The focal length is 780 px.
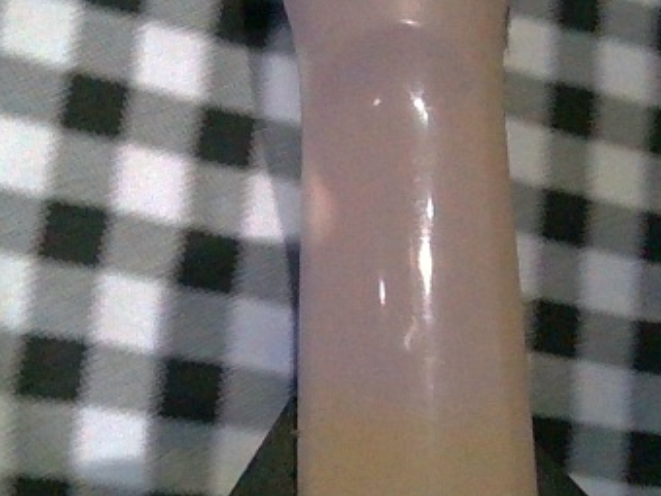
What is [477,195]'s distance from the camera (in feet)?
0.255

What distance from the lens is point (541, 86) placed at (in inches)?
5.46

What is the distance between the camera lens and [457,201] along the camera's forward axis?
7.7cm

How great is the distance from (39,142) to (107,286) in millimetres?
24

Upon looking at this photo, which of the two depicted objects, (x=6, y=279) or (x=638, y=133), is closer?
(x=6, y=279)

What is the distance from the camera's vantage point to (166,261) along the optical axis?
4.68 inches

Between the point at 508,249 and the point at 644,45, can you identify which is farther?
the point at 644,45

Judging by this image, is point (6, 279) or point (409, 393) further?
point (6, 279)

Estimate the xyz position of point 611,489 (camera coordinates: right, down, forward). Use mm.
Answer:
(49, 42, 135)

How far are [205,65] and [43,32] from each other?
0.98 inches

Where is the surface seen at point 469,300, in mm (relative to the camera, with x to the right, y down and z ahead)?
(13, 5, 74)

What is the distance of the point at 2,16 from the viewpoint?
0.116 metres

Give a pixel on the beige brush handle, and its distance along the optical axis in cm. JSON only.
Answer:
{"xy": [413, 259], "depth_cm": 7.5}

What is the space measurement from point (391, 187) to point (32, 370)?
0.215ft

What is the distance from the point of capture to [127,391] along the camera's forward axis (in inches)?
4.55

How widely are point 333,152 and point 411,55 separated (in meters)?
0.013

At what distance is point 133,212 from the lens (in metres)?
0.118

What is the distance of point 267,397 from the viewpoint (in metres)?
0.121
